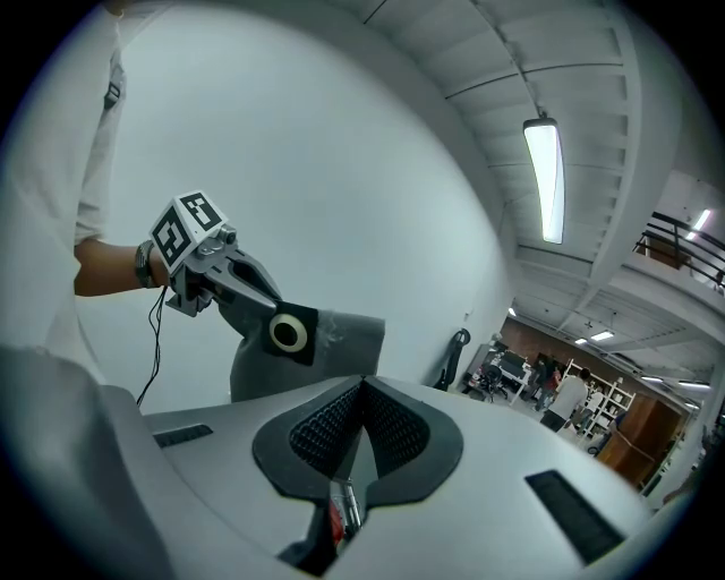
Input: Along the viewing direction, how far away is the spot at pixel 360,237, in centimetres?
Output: About 75.1 centimetres from the camera.
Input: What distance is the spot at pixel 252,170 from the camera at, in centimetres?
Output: It's about 45.6 centimetres away.
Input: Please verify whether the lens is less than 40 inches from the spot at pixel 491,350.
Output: Nope.
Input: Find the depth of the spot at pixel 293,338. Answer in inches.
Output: 8.1 inches or so.
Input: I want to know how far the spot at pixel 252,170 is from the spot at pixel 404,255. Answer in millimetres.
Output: I get 799 millimetres.
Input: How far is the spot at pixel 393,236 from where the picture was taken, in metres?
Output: 0.838 metres, roughly.
